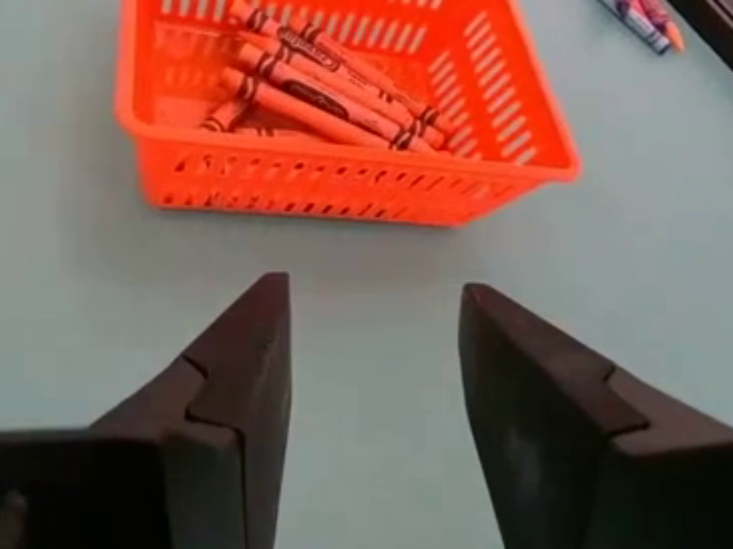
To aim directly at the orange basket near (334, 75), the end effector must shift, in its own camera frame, up.
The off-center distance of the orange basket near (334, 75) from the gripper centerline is 0.2 inches to the left.
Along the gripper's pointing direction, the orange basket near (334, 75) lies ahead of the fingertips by 6.3 inches.
